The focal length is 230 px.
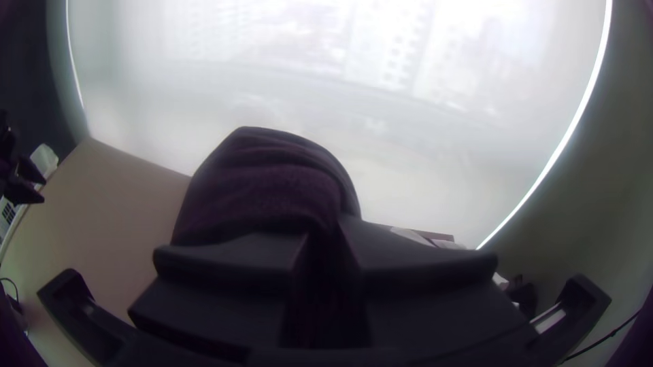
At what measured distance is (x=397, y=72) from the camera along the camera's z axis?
44.1 cm

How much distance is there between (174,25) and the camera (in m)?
0.424

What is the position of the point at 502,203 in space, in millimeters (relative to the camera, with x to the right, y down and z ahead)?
(554, 152, 577)

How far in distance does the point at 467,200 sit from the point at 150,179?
34.35 inches

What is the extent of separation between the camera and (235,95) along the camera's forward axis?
531mm

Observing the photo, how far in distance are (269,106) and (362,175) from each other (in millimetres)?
298

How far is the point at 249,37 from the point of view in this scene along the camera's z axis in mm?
444

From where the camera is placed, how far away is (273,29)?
1.411 ft

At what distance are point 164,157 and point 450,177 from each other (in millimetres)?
926

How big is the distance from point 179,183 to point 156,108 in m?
0.313

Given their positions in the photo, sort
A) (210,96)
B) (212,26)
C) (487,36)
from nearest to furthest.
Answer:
(487,36) → (212,26) → (210,96)

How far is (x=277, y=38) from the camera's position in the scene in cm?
44.2

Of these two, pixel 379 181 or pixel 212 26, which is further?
pixel 379 181

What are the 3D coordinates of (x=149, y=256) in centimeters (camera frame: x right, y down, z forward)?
(-33.7, 19.1, 31.5)

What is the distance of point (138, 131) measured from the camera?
0.655 metres

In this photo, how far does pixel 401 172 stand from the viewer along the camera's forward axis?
0.587 m

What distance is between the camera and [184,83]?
52.5 cm

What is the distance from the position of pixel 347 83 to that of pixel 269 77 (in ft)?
0.574

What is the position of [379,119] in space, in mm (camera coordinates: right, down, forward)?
(119, -81, 515)

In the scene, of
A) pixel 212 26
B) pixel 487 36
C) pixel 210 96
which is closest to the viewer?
pixel 487 36

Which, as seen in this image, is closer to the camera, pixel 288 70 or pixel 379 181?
pixel 288 70

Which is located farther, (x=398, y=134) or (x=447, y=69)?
(x=398, y=134)

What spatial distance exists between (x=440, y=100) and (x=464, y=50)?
0.406 feet
